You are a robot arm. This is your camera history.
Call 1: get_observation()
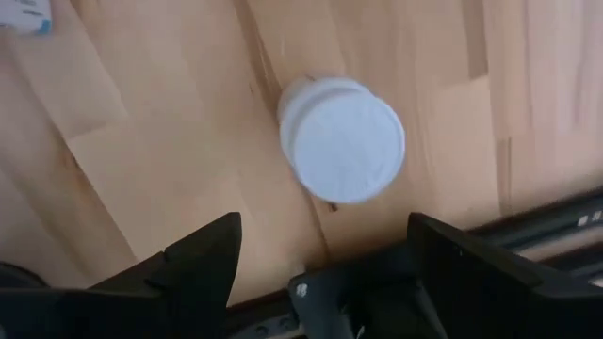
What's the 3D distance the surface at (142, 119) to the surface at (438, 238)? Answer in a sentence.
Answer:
The real-world distance between the surface at (142, 119) and the surface at (438, 238) is approximately 17.6 cm.
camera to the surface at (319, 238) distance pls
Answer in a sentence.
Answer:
Measured from the camera, the surface at (319, 238) is 22.8 cm away.
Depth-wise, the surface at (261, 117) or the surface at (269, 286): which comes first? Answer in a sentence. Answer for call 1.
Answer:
Between the surface at (261, 117) and the surface at (269, 286), the one that comes first in depth is the surface at (261, 117).
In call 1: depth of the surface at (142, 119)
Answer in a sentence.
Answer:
The image puts the surface at (142, 119) at a depth of 18.7 cm.
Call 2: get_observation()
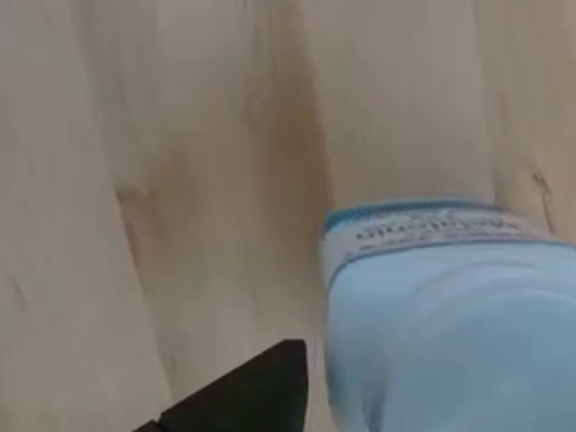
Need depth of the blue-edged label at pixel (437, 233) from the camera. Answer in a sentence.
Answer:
The distance between the lens and the blue-edged label at pixel (437, 233) is 11.7 cm.
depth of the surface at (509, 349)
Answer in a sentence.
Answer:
In this image, the depth of the surface at (509, 349) is roughly 8.1 cm.
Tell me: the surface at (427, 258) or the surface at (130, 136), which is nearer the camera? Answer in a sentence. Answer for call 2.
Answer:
For the surface at (427, 258) versus the surface at (130, 136), closer to the camera is the surface at (427, 258).
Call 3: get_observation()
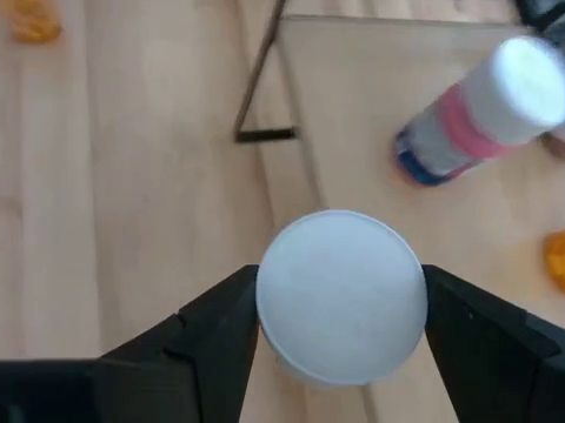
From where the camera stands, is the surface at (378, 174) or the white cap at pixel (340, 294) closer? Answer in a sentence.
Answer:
Looking at the surface at (378, 174) and the white cap at pixel (340, 294), the camera sits closer to the white cap at pixel (340, 294).
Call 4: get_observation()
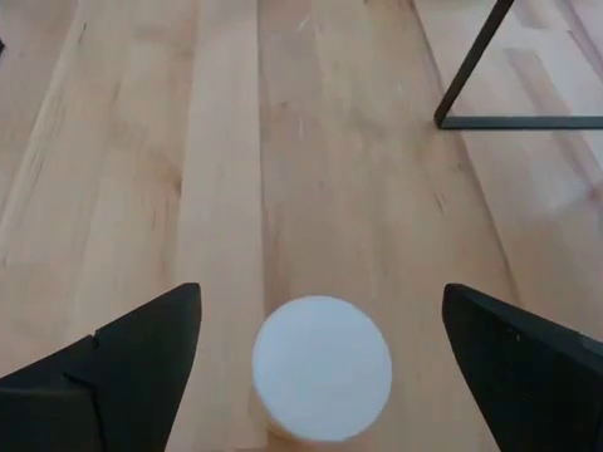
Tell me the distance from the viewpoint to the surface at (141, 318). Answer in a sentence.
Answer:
The distance between the camera and the surface at (141, 318) comes out to 8.0 cm.
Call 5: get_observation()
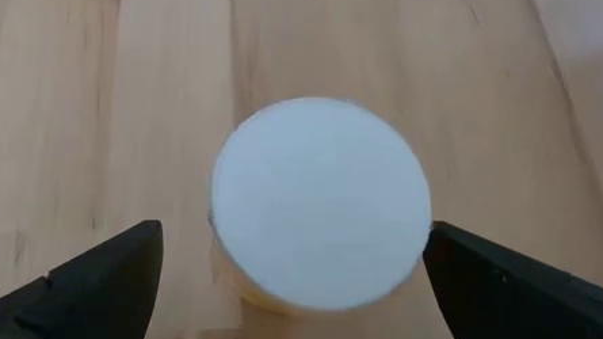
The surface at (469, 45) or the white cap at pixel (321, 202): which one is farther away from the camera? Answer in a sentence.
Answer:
Between the surface at (469, 45) and the white cap at pixel (321, 202), the one lying at greater depth is the surface at (469, 45).
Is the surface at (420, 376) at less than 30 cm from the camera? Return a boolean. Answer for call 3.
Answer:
true
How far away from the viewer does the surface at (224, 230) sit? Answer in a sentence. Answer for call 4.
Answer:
The distance from the camera to the surface at (224, 230) is 22.1 cm.
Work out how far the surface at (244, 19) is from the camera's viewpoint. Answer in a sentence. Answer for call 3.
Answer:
From the lens, the surface at (244, 19) is about 38.0 cm away.
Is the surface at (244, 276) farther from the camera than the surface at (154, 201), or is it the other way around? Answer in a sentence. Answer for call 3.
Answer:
For the surface at (244, 276) versus the surface at (154, 201), the deeper object is the surface at (154, 201).
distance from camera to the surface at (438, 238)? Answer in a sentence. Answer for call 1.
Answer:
The surface at (438, 238) appears at a camera distance of 8.7 cm.
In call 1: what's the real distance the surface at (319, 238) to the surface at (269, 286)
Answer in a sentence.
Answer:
A straight line from the surface at (319, 238) to the surface at (269, 286) would be 5.7 cm long.
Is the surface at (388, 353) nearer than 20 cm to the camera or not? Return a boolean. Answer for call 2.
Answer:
true
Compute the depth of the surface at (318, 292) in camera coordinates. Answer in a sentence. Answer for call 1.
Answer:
The range from the camera to the surface at (318, 292) is 20.6 cm.
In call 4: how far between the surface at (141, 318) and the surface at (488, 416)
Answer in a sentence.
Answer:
The distance separating the surface at (141, 318) and the surface at (488, 416) is roughly 7.6 cm.
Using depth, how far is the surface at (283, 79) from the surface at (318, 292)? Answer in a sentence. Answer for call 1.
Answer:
The estimated distance from the surface at (318, 292) to the surface at (283, 79) is 14.1 cm.
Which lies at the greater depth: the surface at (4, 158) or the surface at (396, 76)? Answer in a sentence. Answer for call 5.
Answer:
Out of the surface at (4, 158) and the surface at (396, 76), the one further from the camera is the surface at (396, 76).
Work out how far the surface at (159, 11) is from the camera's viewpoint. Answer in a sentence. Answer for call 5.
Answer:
Seen from the camera, the surface at (159, 11) lies at a depth of 17.6 cm.
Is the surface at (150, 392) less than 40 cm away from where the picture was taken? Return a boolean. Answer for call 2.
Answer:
true
